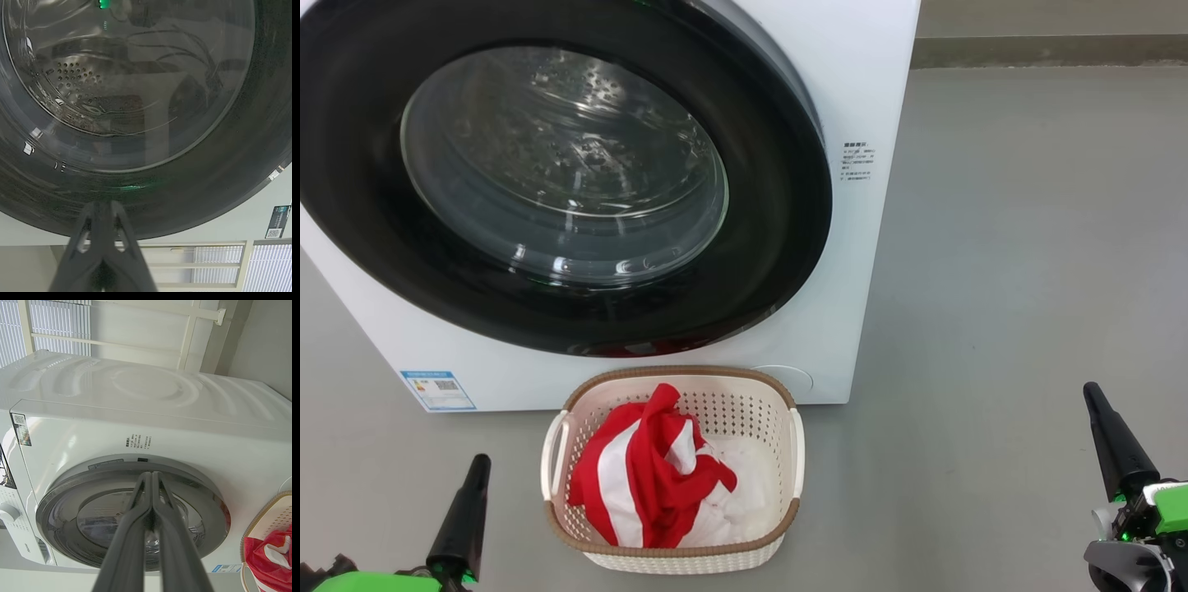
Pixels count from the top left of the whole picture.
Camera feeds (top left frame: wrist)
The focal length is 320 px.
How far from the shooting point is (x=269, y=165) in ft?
1.306

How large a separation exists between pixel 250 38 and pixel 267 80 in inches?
1.94

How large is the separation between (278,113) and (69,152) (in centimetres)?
26.0

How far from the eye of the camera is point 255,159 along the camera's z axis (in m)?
0.398

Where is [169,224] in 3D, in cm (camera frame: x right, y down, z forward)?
(3.1, 10.7, 43.4)

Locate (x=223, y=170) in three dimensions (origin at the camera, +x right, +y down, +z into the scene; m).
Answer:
(0.095, 0.031, 0.410)

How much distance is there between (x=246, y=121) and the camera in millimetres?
392

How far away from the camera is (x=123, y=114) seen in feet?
1.396

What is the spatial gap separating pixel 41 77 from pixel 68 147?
10.0 cm

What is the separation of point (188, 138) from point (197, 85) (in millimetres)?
67

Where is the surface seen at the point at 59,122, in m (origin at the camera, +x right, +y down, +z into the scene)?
(-0.118, -0.033, 0.424)

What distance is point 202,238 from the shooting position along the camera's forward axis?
50.3cm

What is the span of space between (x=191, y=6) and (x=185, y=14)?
0.011 meters

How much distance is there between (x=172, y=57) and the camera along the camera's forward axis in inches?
15.50

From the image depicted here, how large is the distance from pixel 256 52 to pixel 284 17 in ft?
0.137

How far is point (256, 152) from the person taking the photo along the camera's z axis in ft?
1.300

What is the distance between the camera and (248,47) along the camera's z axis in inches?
14.54

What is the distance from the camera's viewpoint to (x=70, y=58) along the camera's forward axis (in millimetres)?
398
